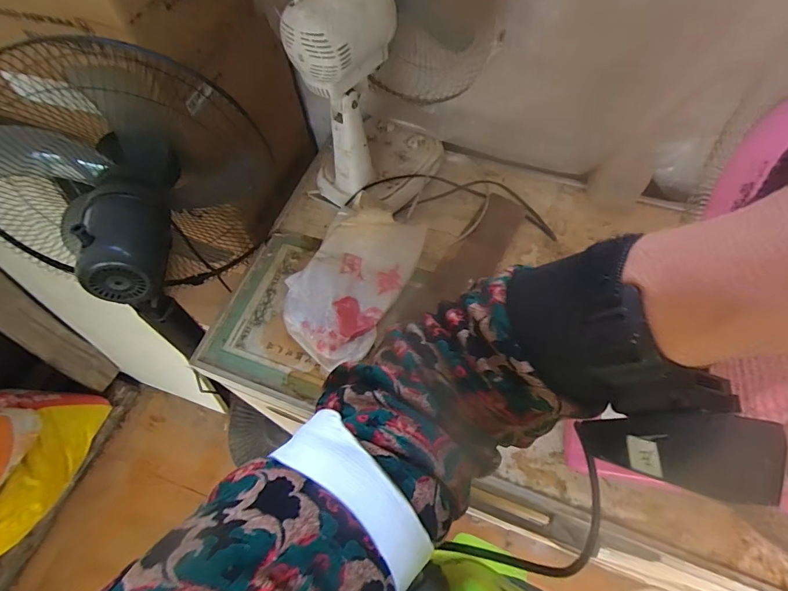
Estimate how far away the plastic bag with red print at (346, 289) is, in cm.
66.6
